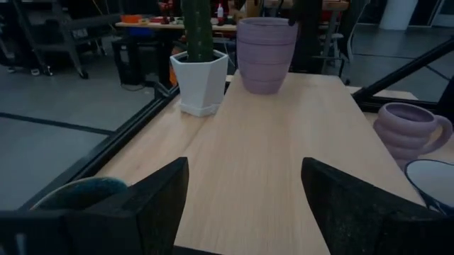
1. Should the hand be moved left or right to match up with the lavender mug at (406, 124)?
right
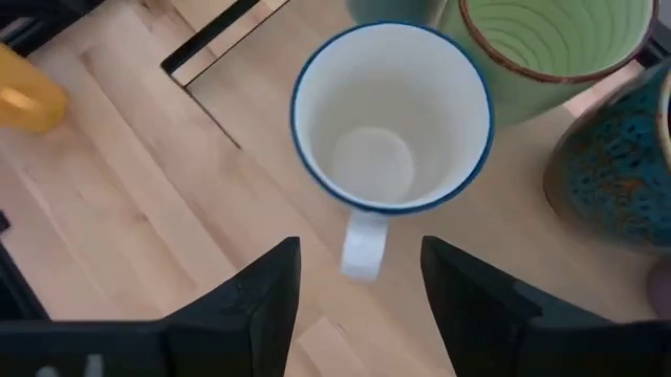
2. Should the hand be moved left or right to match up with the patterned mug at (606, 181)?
right
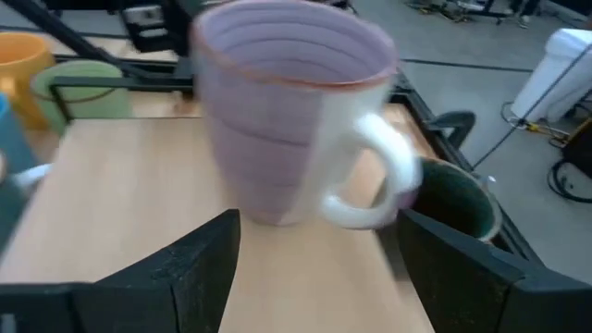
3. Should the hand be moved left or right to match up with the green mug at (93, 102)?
left
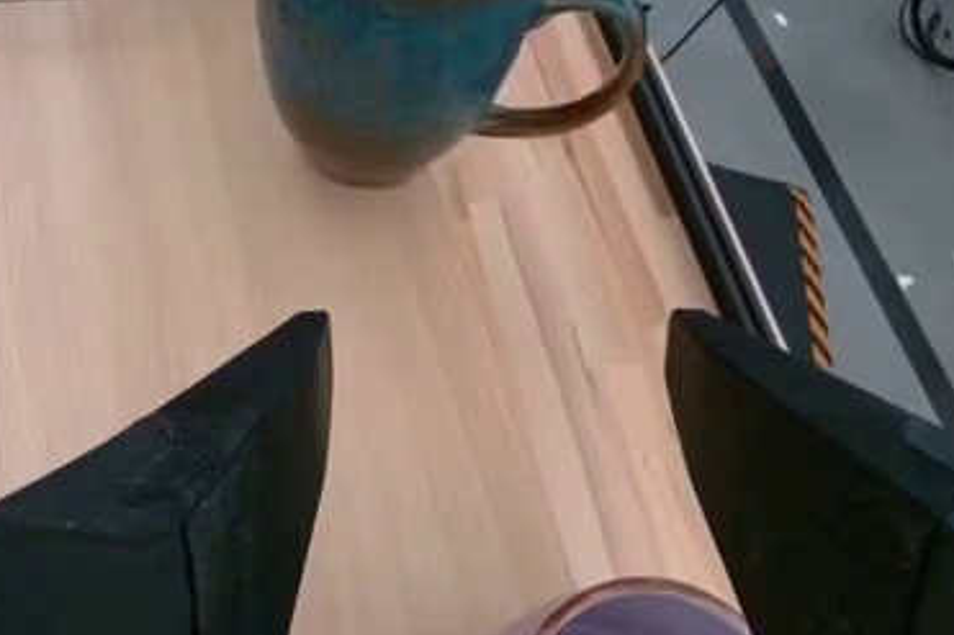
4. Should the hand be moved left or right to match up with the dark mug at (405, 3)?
left
